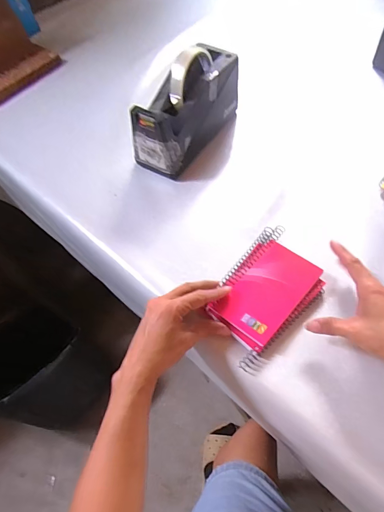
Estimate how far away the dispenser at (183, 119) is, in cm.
52.7
